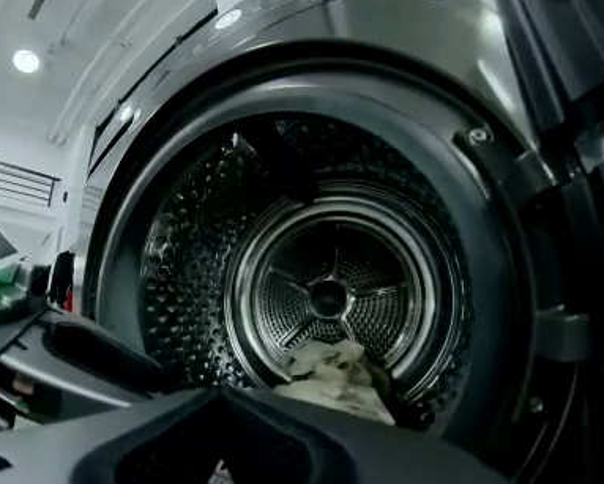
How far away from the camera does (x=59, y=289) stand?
1.76m

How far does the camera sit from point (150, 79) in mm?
275

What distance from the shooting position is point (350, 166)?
0.59m

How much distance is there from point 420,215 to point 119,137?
0.60 m

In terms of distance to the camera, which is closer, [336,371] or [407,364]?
[336,371]

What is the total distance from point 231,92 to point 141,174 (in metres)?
0.15

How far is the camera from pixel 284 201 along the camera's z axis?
0.65m

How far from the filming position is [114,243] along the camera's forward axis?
0.25 metres

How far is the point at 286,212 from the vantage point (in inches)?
26.12

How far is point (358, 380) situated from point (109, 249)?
0.47 metres

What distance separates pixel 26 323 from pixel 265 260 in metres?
0.61

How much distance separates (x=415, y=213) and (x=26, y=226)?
5341mm

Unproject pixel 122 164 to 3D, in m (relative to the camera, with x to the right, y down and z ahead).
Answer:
(-0.227, -0.111, 0.248)

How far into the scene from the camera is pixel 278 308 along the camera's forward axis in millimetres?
643

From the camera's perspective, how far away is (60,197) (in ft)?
9.88

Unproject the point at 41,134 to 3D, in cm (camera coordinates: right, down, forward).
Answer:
(-515.0, -258.4, 287.5)

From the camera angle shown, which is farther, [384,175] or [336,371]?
[384,175]

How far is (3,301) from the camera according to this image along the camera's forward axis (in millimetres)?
61

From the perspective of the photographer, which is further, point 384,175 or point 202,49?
point 384,175

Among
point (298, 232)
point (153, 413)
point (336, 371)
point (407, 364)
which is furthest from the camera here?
point (298, 232)

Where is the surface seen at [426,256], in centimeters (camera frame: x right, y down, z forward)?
(27.7, 2.6, 53.7)

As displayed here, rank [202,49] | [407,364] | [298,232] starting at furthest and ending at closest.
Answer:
[298,232], [407,364], [202,49]

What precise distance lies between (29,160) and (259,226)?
5588 mm
